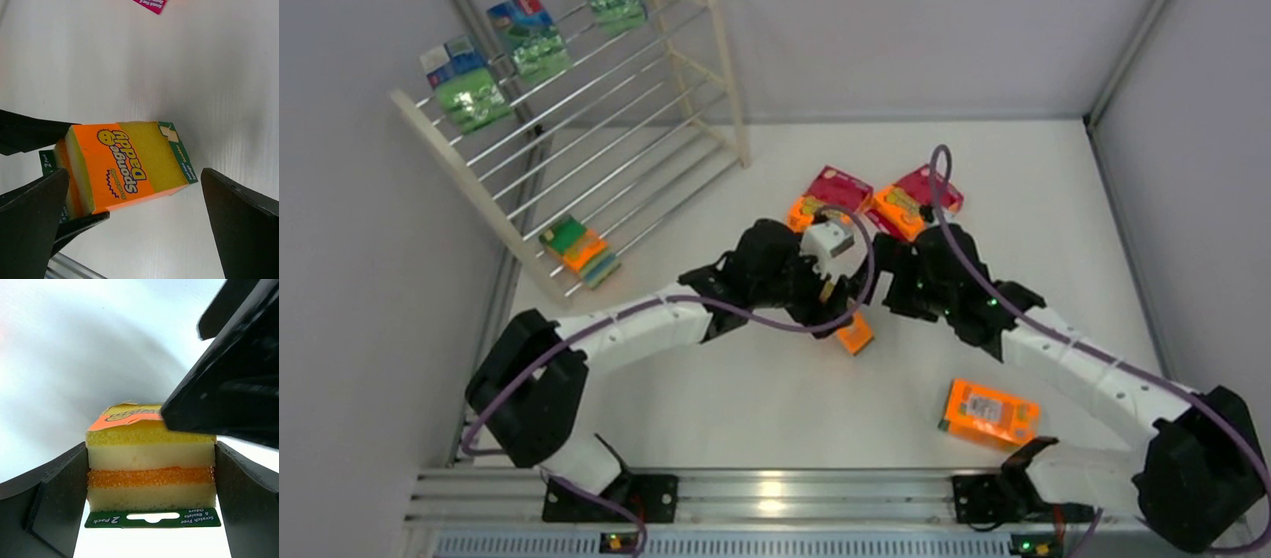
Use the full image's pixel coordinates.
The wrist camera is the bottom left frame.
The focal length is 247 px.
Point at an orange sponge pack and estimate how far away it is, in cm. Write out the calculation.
Position in the image: (150, 464)
Edges: (89, 465), (214, 465)
Apparent size = 214 - 89 = 125 px
Real size ≈ 6.8 cm
Distance = focal length · real size / apparent size = 247 · 6.8 / 125 = 13.4 cm
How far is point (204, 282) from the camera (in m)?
0.294
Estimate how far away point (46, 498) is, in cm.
8.7
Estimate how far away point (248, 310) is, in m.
0.063
